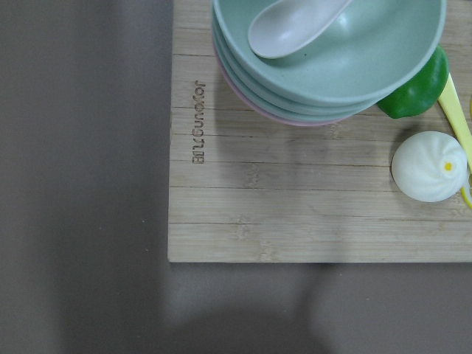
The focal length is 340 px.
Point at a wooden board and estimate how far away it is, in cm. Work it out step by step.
Position in the image: (295, 214)
Edges: (170, 131), (450, 131)
Apparent size = 450 − 170 = 280 px
Actual size ≈ 24.9 cm
Depth = focal length × actual size ÷ apparent size = 340 × 24.9 ÷ 280 = 30.2 cm
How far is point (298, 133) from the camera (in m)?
0.29
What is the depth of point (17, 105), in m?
0.29
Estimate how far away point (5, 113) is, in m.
0.29
